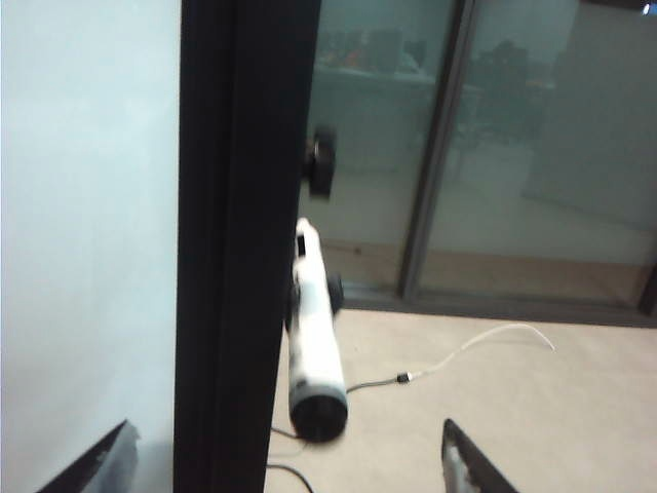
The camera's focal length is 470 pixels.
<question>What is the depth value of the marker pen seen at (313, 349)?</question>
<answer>Approximately 0.132 m.</answer>
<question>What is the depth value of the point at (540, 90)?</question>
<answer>Approximately 1.535 m.</answer>
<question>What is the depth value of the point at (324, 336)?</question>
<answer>Approximately 0.140 m.</answer>
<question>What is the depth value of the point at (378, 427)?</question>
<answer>Approximately 1.294 m.</answer>
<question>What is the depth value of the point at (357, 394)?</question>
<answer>Approximately 1.412 m.</answer>
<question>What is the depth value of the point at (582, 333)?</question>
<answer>Approximately 1.931 m.</answer>
